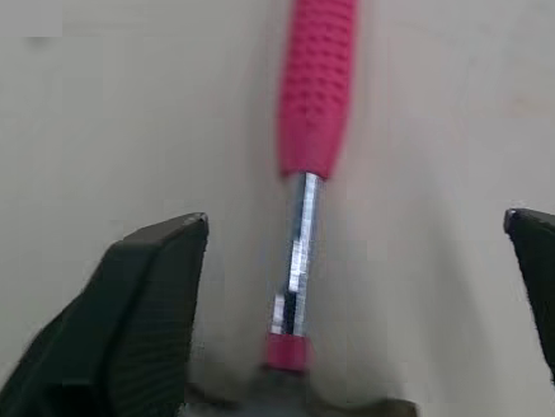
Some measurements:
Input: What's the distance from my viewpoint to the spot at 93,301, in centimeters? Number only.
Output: 6.7
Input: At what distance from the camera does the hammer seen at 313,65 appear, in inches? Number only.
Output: 5.6
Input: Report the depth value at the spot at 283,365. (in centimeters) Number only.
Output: 12.3
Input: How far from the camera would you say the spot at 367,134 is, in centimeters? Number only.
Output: 14.6
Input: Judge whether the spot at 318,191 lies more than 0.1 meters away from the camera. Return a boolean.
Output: true
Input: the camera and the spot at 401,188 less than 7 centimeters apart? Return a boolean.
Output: false
